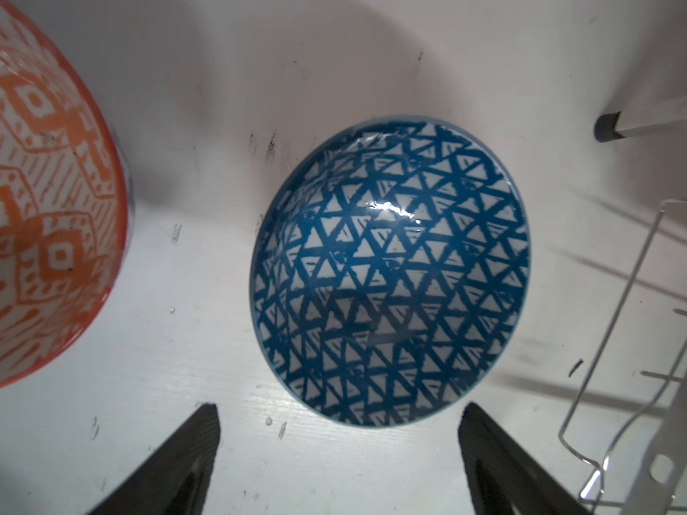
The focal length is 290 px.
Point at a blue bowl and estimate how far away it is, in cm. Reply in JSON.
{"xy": [390, 276], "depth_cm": 16.1}
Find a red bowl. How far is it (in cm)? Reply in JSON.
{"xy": [7, 213], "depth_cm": 12.0}
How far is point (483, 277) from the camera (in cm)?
13.9
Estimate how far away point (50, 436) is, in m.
0.149
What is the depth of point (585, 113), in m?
0.181
